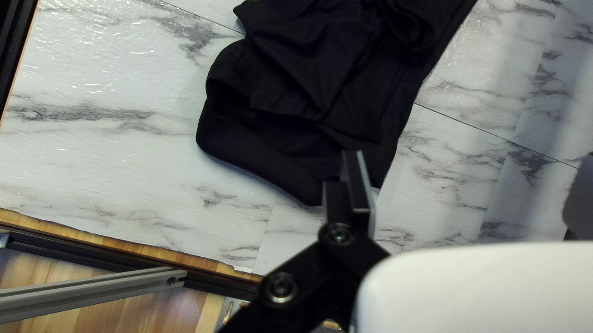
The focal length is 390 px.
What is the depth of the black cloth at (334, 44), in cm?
48.0
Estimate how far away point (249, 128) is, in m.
0.45
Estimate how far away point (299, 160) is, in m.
0.47
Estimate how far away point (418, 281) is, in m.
0.07
